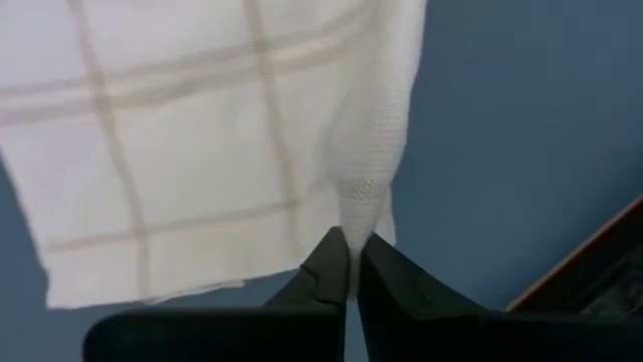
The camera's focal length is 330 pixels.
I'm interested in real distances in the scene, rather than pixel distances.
Q: Based on this photo, what's the distance between point (112, 303) and point (538, 257)?
A: approximately 24 centimeters
Q: What's the camera's distance to point (112, 303)?
A: approximately 18 centimeters
Q: How far back from the lens is point (109, 193)?
A: approximately 17 centimeters
Q: For point (183, 135) and point (538, 257), which is farther from the camera?
A: point (538, 257)
